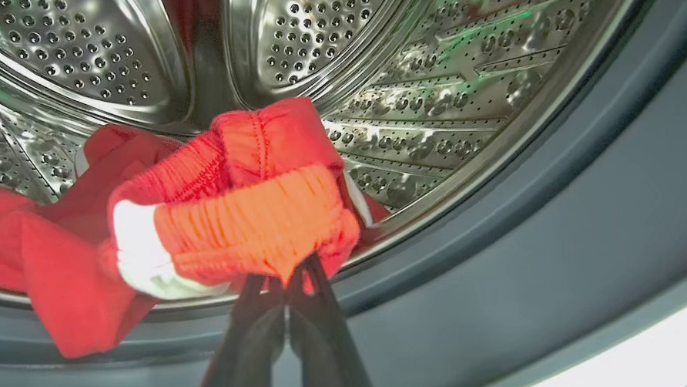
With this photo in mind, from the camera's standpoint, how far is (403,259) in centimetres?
17.9

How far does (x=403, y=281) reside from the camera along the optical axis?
0.18 metres

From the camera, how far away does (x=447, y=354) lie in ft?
0.53

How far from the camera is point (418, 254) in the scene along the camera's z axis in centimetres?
17.6
